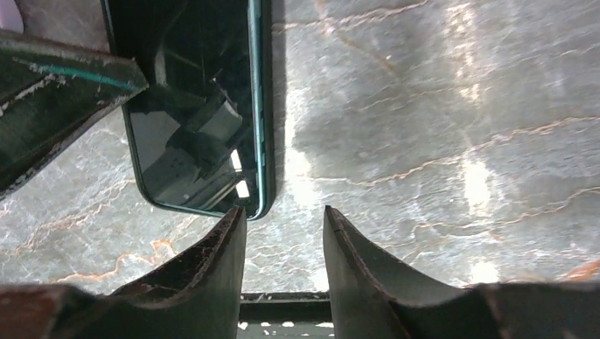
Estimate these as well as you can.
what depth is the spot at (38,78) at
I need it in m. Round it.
0.14m
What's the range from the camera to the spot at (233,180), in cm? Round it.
18cm
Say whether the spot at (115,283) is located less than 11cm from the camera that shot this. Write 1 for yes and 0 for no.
0
